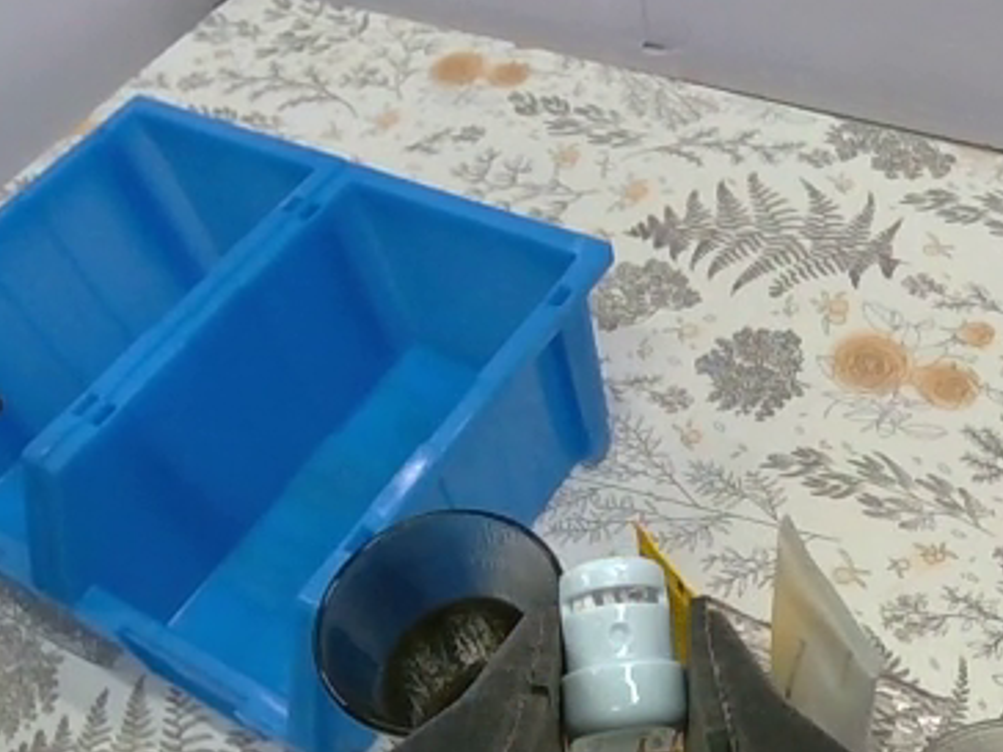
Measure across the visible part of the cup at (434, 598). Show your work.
Actual size ≈ 8.0 cm
Opposite edges: (333, 697), (513, 522)
Size in the image = √((513 − 333)² + (697 − 522)²) = 251 px
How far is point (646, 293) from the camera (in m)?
0.606
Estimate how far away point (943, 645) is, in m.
0.465
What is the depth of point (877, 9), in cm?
63.8
